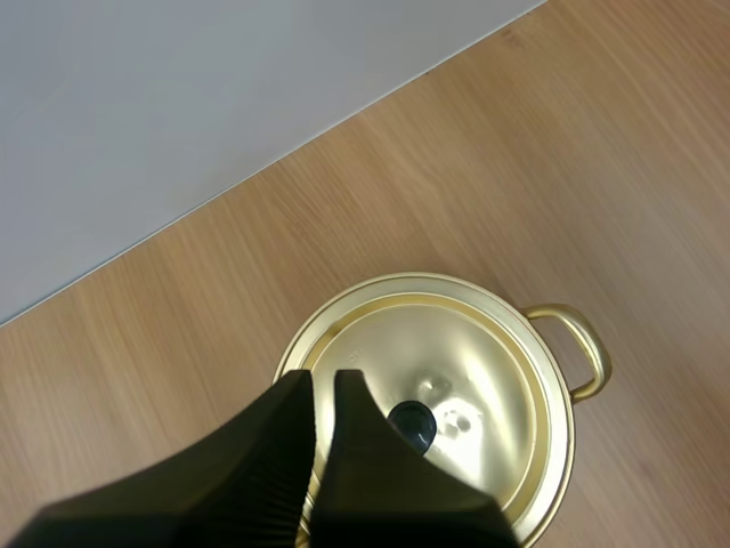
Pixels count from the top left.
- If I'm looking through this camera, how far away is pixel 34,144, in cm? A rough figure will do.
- around 23 cm
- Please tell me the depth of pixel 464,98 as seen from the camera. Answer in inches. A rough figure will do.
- around 14 in
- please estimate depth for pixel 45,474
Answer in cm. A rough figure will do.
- around 35 cm
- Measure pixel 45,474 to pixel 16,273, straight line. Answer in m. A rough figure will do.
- around 0.16 m
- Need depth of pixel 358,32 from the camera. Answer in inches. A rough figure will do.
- around 11 in
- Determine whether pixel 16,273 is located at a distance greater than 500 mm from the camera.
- no
